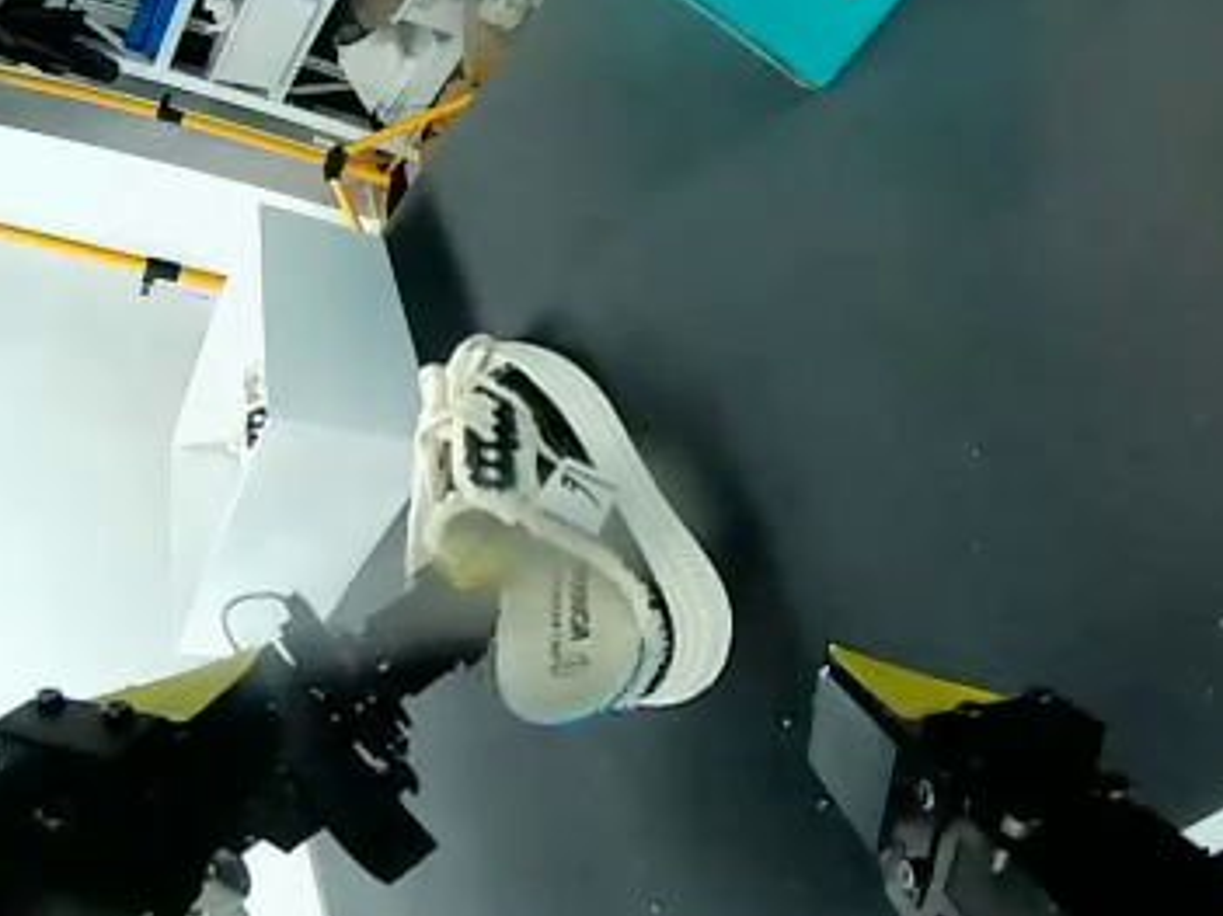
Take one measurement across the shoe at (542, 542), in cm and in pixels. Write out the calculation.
Real span ≈ 10.1 cm
Opposite edges: (468, 590), (650, 474)
Span in pixels = sqrt((650 - 468)^2 + (590 - 474)^2) = 216 px
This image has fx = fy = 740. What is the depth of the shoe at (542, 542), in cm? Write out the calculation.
Distance from the camera = focal length * real span / span in pixels = 740 * 10.1 / 216 = 34.6 cm
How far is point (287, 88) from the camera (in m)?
2.215
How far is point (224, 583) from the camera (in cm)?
58.9
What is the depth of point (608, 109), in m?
0.460
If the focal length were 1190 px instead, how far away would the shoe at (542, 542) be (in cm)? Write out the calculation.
Distance from the camera = focal length * real span / span in pixels = 1190 * 10.1 / 216 = 55.6 cm
